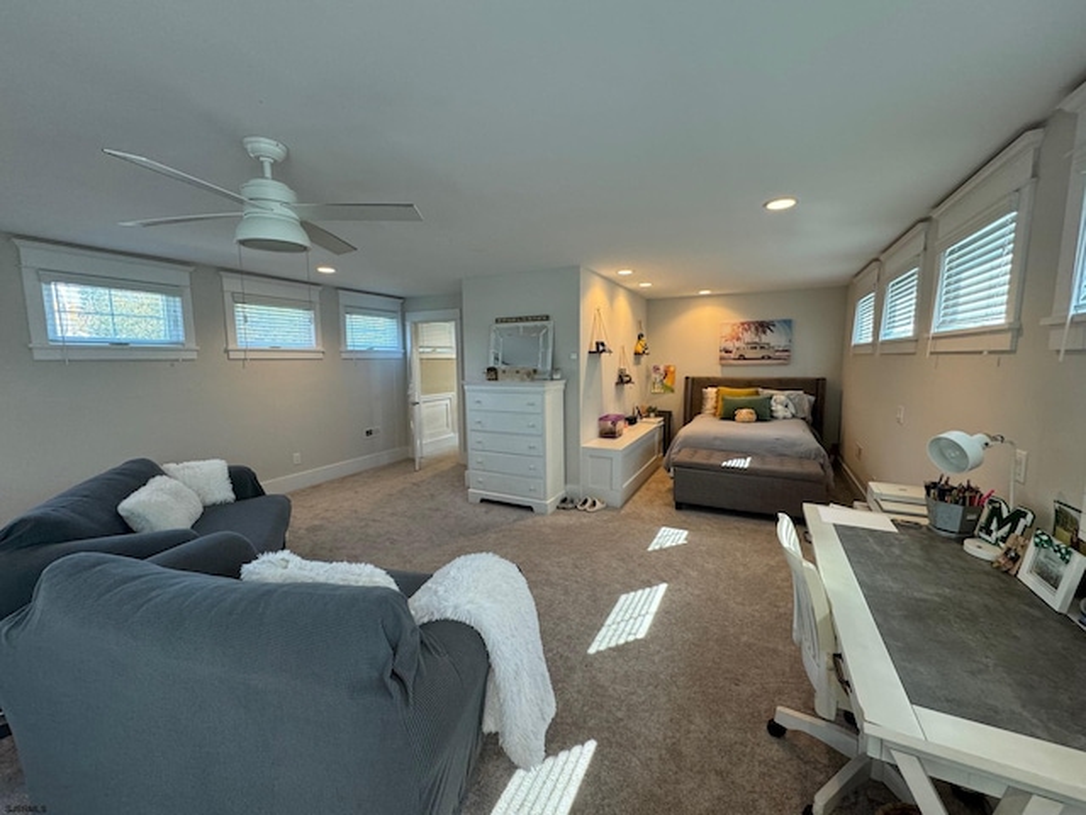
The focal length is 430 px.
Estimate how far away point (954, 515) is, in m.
1.672
